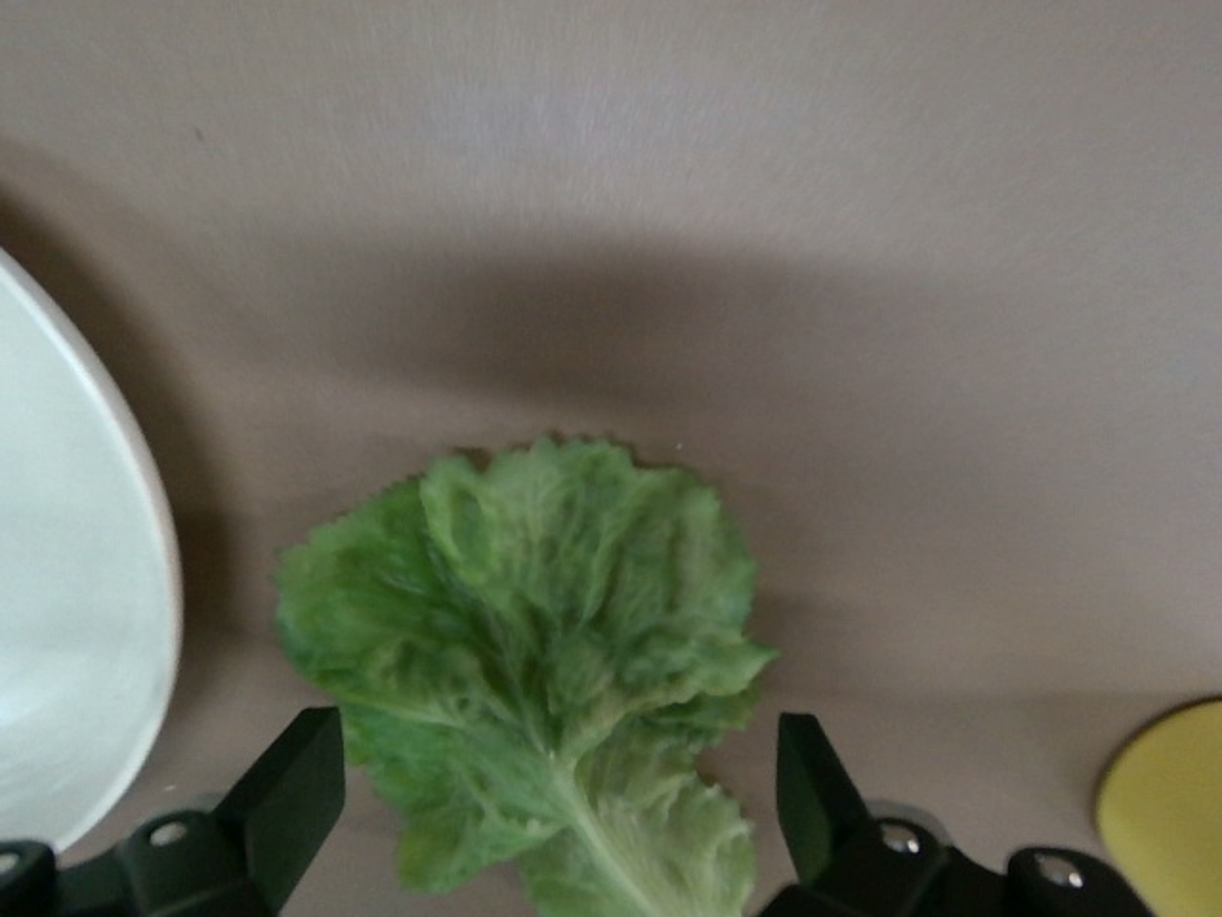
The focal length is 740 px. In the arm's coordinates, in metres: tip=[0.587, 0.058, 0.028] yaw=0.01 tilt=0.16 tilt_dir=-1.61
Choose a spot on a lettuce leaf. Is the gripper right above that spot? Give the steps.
Lettuce leaf: at (537, 660)
Where the gripper would land: (570, 698)
Gap right in the picture: about -0.008 m
Gap up in the picture: about 0.008 m
Picture right, in the arm's axes = (cos(yaw), sin(yaw)) = (cos(0.01), sin(0.01)) = (1.000, 0.010)
Picture up, in the arm's axes = (-sin(yaw), cos(yaw)) = (-0.010, 1.000)
Move = gap right * picture right + gap up * picture up = -0.008 * (1.000, 0.010) + 0.008 * (-0.010, 1.000) = (-0.008, 0.008) m
New position = tip + move = (0.587, 0.058) + (-0.008, 0.008) = (0.579, 0.066) m
Length of the move = sqrt((-0.008)^2 + 0.008^2) = 0.011 m
Lined up (within 0.02 m)? 0.011 < 0.02, so yes
